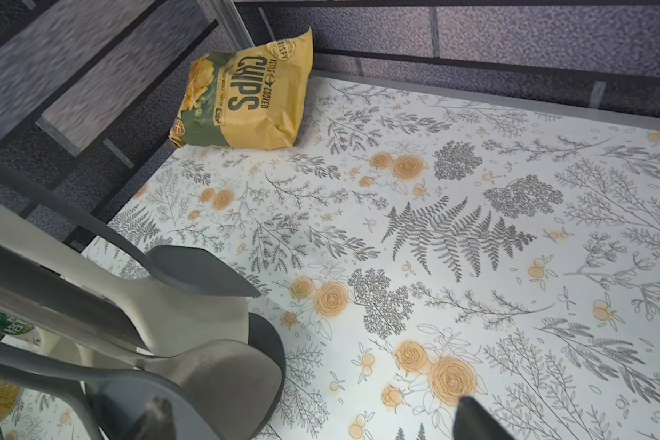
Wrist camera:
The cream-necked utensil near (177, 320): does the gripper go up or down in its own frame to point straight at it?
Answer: down
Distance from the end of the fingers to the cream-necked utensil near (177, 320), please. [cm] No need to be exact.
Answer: 21 cm
